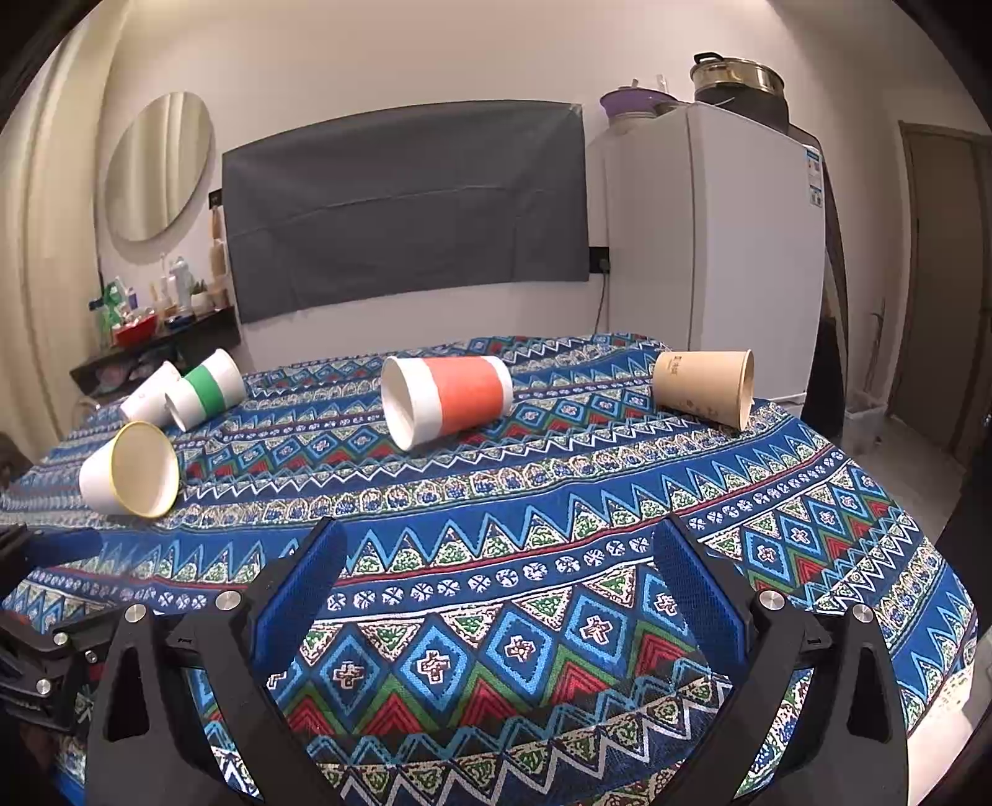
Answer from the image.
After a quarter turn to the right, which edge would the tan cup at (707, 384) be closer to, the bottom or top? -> bottom
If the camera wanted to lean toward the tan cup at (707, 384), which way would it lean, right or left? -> right
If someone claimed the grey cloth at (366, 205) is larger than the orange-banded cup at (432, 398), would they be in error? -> no
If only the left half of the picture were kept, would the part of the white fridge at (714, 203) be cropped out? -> yes
